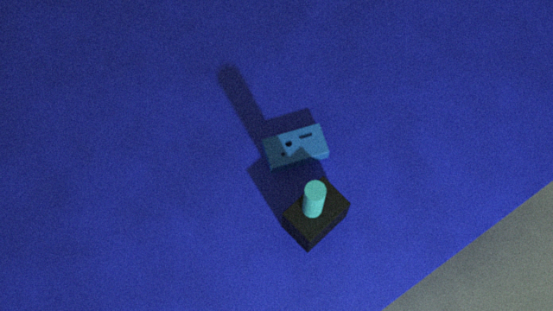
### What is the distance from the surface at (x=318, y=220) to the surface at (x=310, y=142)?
0.109 meters

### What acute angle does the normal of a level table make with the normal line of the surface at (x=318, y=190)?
0°

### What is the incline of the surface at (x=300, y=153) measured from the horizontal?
0°

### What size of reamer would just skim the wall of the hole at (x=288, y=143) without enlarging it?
0.009 meters

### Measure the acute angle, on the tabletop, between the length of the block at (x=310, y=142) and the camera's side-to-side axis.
17°

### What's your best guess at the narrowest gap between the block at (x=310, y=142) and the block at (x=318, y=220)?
0.036 meters

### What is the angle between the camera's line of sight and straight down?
19°

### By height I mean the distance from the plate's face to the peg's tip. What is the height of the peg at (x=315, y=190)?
0.068 meters

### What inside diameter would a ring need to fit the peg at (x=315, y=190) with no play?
0.022 meters

